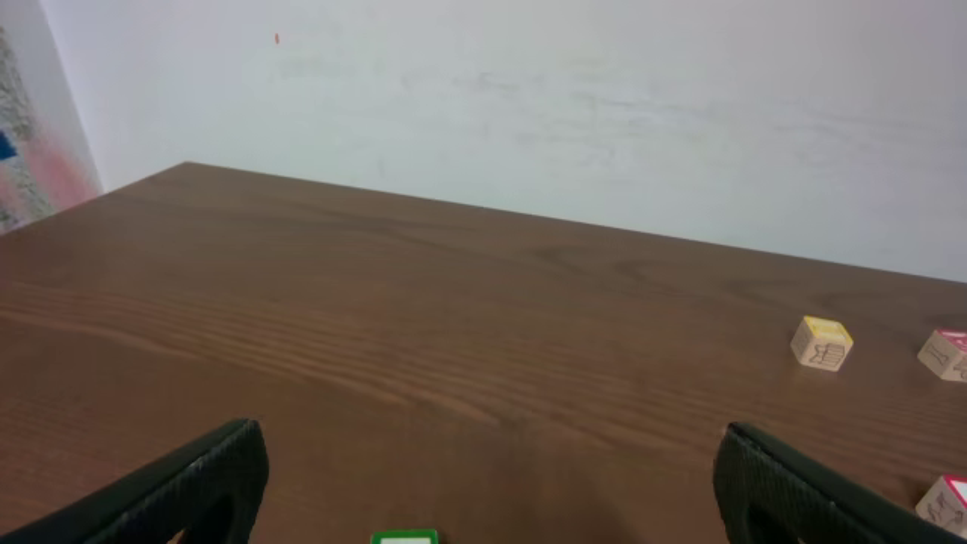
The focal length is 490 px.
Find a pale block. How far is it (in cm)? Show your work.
Pixel: (821, 340)
Edges: (810, 366), (832, 321)
Apparent span = sqrt((832 - 810)^2 + (366 - 321)^2) = 50 px
Physical span: about 4.0 cm
Depth = focal length * physical span / apparent span = 490 * 4.0 / 50 = 39.2 cm
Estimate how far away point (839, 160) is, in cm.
54.8
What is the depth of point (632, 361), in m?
0.384
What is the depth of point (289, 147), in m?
0.655
